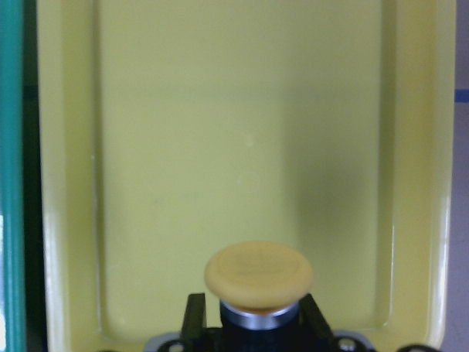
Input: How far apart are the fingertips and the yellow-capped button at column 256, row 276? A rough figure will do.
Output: 3 centimetres
